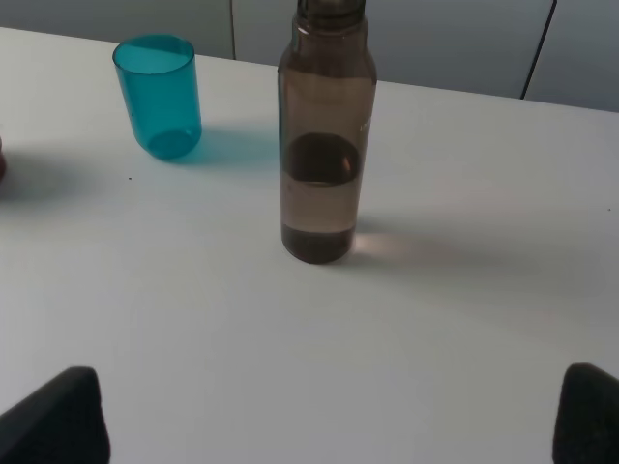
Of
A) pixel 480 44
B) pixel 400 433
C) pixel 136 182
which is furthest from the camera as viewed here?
pixel 480 44

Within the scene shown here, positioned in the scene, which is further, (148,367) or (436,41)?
(436,41)

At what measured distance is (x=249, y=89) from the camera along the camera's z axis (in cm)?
64.8

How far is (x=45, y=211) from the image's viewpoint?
0.518 meters

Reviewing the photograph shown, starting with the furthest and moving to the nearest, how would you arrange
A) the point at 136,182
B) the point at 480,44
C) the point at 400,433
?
the point at 480,44 → the point at 136,182 → the point at 400,433

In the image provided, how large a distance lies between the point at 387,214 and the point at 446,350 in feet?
0.478

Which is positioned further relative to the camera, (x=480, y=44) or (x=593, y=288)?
(x=480, y=44)

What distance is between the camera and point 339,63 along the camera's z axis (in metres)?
0.355

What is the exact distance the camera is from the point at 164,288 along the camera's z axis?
1.539 ft

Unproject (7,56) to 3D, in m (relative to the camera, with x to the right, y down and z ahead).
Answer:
(-0.338, -0.197, 0.661)

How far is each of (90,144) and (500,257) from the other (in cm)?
39.9

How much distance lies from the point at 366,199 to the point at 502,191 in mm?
133

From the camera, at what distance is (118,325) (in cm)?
44.4

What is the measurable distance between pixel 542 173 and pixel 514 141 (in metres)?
0.051

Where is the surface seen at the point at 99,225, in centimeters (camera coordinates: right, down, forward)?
(-18.3, -0.6, 51.1)

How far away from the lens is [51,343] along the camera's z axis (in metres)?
0.431

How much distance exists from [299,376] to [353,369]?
0.039m

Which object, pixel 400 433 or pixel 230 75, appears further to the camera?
pixel 230 75

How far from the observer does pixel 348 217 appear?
18.33 inches

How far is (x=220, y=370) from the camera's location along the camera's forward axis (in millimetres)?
420

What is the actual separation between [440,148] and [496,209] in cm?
9.5

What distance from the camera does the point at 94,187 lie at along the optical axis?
0.541 meters

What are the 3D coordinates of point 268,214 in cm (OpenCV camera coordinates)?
(-3.9, -1.7, 53.2)
